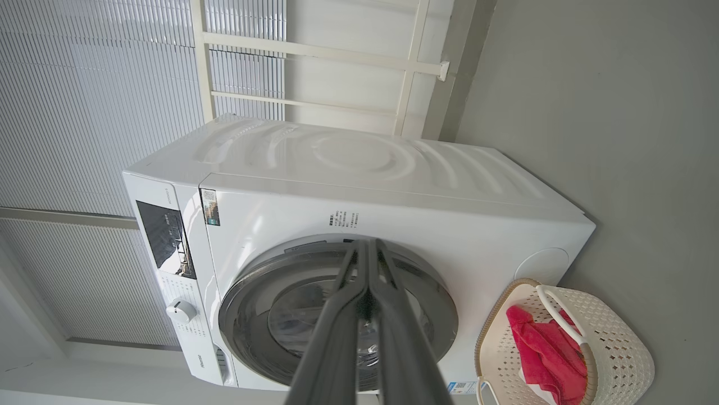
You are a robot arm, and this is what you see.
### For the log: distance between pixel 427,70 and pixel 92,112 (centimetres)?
approx 168.5 centimetres

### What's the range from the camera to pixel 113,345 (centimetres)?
About 221.9 centimetres from the camera.

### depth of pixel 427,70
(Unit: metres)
It's about 1.232 metres away.

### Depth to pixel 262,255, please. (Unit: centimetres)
Estimated at 51.4 centimetres.

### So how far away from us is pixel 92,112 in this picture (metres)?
Maybe 1.354 metres.

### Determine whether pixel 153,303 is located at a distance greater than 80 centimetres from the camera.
yes

